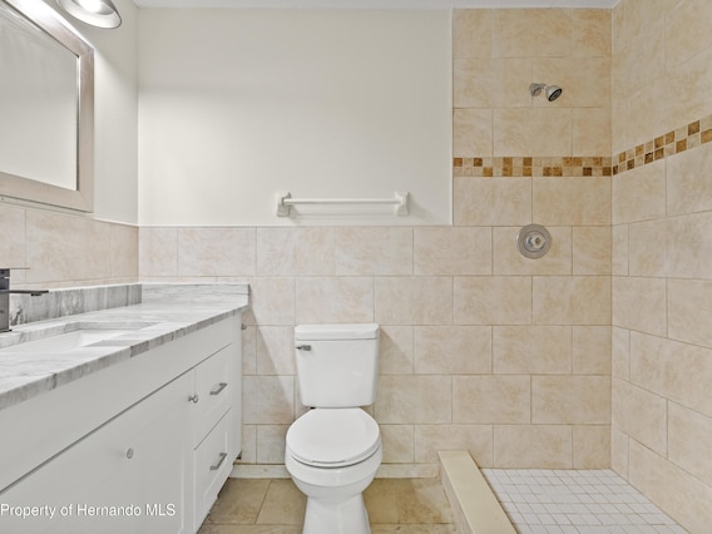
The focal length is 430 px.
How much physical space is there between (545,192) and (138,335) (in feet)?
6.23

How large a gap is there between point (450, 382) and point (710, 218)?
1.23 metres

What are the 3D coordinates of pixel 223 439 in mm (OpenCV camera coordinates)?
(-553, 720, 1779)

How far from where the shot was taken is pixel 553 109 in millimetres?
2129

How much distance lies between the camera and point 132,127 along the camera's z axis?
6.88 feet

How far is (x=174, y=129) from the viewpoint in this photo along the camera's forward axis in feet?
7.01

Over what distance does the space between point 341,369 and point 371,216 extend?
76 cm

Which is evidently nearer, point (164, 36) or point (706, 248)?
point (706, 248)

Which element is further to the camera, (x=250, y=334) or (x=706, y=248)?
(x=250, y=334)

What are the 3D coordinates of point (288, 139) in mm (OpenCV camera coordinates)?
(-336, -635, 2135)

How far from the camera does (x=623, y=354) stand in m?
2.03

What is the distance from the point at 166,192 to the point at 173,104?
0.44 m

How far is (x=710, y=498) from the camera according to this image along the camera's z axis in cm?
153

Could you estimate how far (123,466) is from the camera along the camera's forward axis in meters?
1.01

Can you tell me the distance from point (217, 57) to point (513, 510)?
2.46 metres

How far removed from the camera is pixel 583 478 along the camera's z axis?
2.03 meters

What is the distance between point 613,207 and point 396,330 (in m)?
1.22

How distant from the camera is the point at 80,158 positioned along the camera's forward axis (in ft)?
5.61

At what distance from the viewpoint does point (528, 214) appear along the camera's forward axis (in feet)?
6.97

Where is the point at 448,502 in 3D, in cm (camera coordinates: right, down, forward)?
(42, 107, 194)
